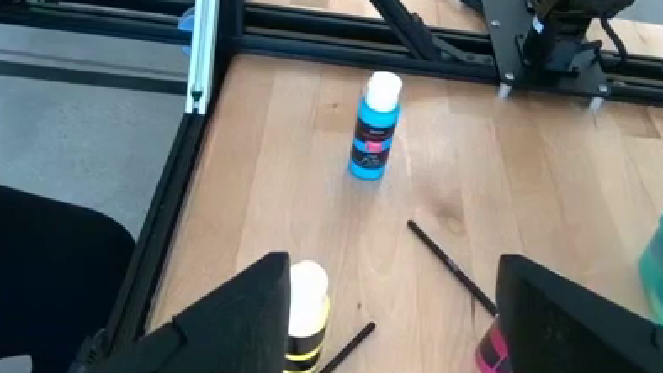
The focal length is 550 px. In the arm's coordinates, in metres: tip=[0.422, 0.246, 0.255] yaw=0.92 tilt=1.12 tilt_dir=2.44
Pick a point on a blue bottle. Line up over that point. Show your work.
Blue bottle: pixel (379, 106)
Where the gripper would land: below the image
Gap right in the image ≈ 0.032 m
Gap up in the image ≈ 0.285 m
Image right, in the arm's axes = (cos(yaw), sin(yaw)) = (cos(0.92), sin(0.92)) = (0.606, 0.796)
Image up, in the arm's axes = (-sin(yaw), cos(yaw)) = (-0.796, 0.606)
Move = gap right · image right + gap up · image up = 0.032 · (0.606, 0.796) + 0.285 · (-0.796, 0.606) = (-0.207, 0.198) m
Goal = tip + move = (0.422, 0.246) + (-0.207, 0.198) = (0.215, 0.444) m
Length of the move = √((-0.207)² + 0.198²) = 0.286 m
Lined up before moving (within 0.02 m)? 0.286 ≥ 0.02, so no
